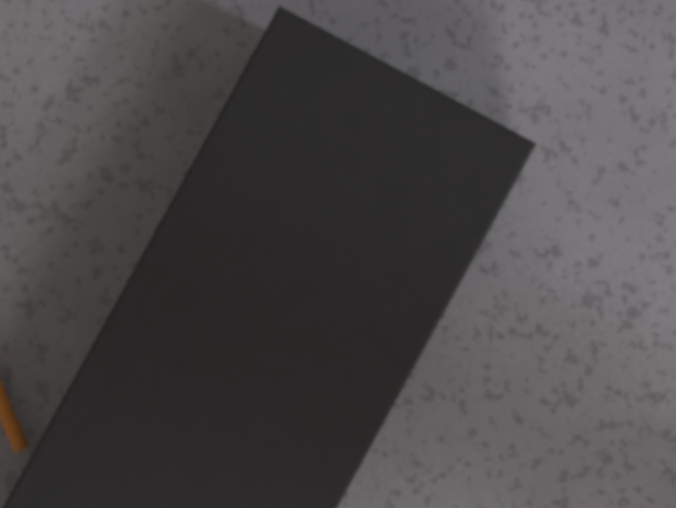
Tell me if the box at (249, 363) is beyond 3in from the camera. yes
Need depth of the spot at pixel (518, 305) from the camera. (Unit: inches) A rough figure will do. 8in
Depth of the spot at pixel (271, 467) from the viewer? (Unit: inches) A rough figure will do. 7in
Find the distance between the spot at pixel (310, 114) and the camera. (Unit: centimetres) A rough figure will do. 19cm
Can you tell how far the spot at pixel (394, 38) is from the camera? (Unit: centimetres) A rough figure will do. 22cm
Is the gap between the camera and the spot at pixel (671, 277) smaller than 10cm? no
